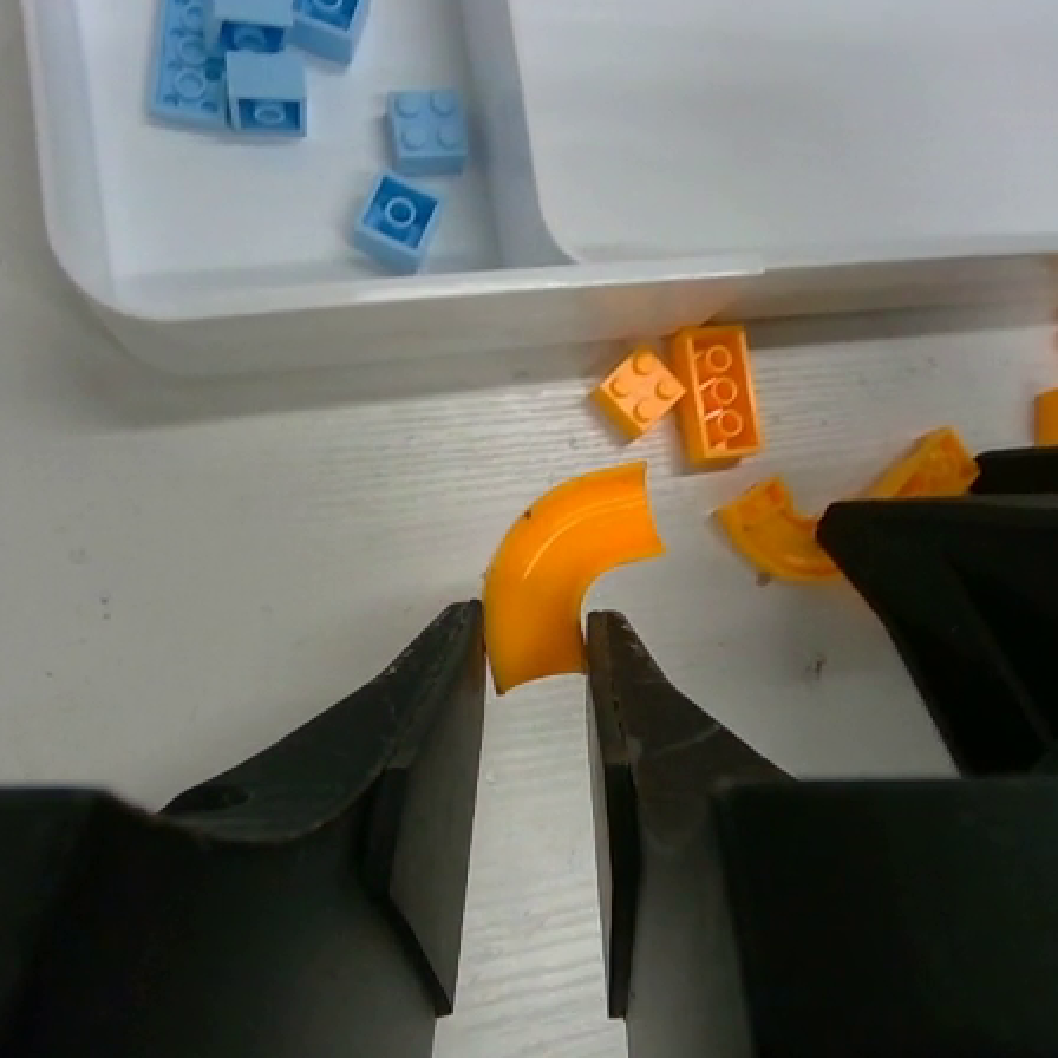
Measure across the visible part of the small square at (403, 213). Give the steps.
Actual size ≈ 1.9 cm
Endpoints: (380, 261), (417, 187)
Apparent size = √((417 - 380)² + (261 - 187)²) = 83 px
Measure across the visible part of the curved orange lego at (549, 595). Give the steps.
Actual size ≈ 4.2 cm
Endpoints: (493, 680), (638, 462)
Apparent size = √((638 - 493)² + (680 - 462)²) = 262 px
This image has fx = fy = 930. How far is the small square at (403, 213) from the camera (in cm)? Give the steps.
Depth = focal length · actual size / apparent size = 930 · 1.9 / 83 = 21.3 cm
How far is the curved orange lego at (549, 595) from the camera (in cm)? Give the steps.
Depth = focal length · actual size / apparent size = 930 · 4.2 / 262 = 14.9 cm
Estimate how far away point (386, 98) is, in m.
0.217
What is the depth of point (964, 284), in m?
0.238
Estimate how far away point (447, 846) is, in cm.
11.6
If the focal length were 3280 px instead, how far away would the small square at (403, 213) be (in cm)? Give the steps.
Depth = focal length · actual size / apparent size = 3280 · 1.9 / 83 = 75.1 cm
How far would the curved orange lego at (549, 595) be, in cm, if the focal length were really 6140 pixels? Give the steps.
Depth = focal length · actual size / apparent size = 6140 · 4.2 / 262 = 98.4 cm
